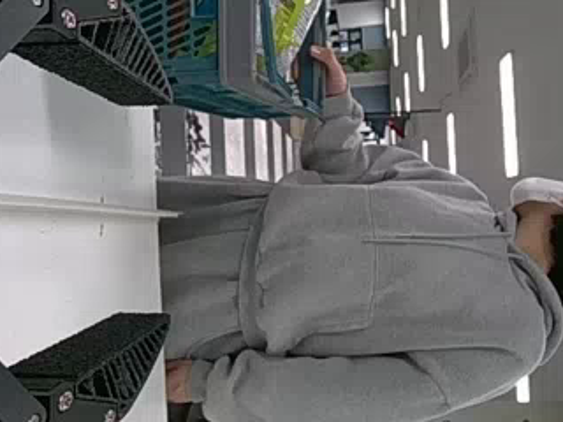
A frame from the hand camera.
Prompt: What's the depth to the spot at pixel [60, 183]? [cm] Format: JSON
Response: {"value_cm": 46.6}

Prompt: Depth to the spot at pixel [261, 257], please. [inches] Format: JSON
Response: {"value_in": 25.3}

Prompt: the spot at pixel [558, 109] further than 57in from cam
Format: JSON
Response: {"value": true}

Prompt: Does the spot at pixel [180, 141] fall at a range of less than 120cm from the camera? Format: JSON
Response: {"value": false}

